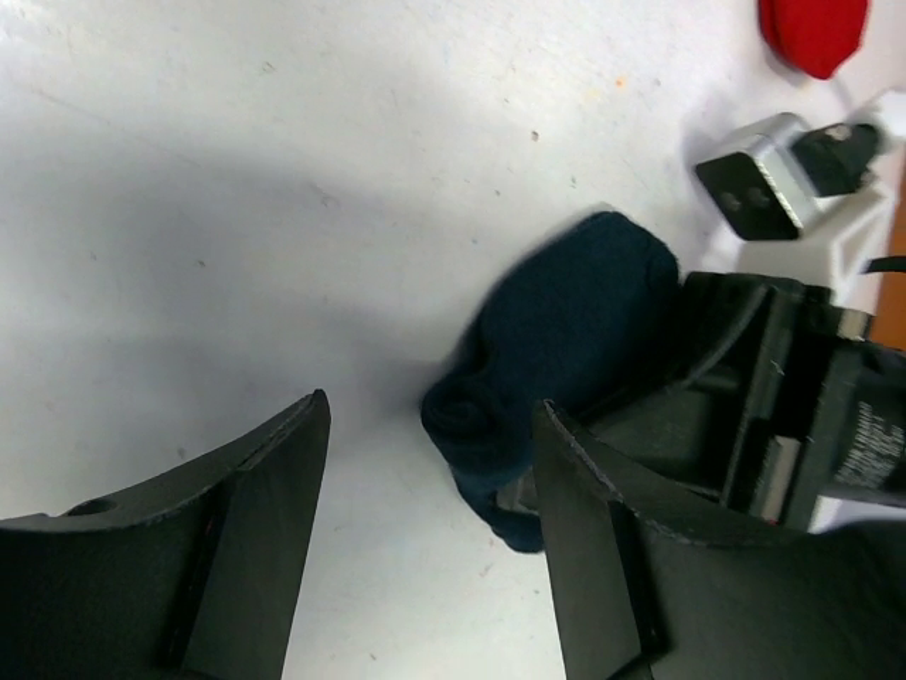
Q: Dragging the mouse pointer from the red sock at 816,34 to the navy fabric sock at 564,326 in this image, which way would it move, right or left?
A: left
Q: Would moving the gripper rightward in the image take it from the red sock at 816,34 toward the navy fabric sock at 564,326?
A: no
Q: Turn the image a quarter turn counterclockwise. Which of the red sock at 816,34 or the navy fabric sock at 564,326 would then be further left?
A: the red sock
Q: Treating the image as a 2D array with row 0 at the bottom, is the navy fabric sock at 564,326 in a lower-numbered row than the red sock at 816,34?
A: yes
